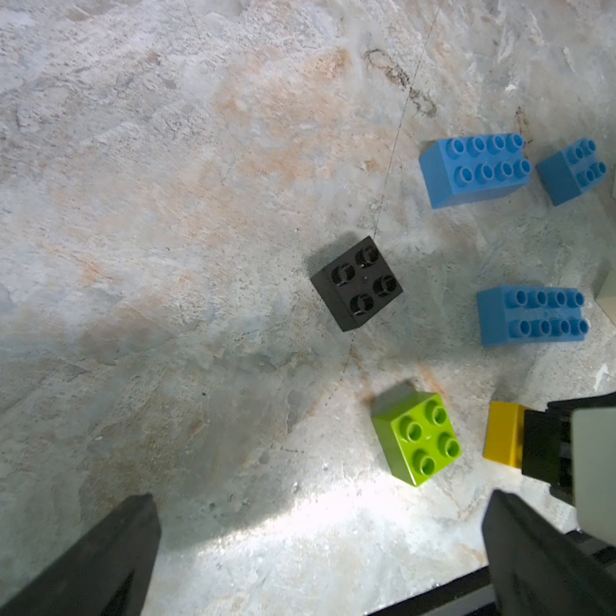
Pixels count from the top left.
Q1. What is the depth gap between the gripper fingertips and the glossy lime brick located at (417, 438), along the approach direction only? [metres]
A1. 0.057m forward.

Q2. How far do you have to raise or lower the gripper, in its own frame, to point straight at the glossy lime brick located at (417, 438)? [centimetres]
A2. Move the gripper 3.3cm down.

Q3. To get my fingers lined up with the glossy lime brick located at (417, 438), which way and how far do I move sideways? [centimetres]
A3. Something like 4.6cm right.

